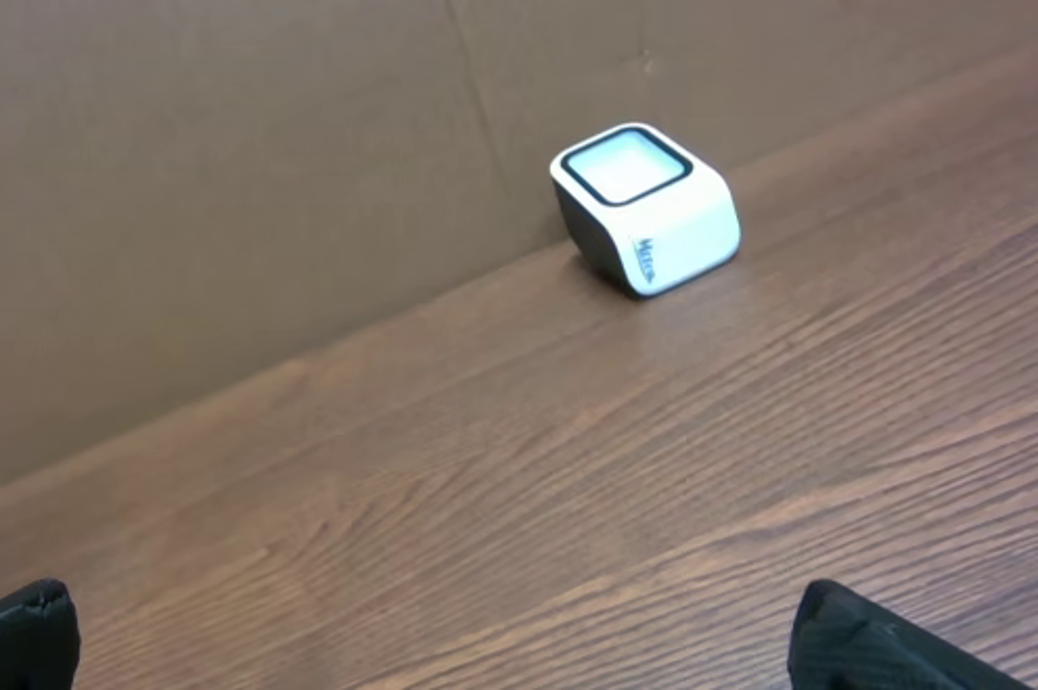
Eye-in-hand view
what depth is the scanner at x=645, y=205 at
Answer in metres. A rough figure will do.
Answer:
0.47 metres
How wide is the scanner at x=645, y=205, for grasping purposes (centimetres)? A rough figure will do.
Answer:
11 centimetres
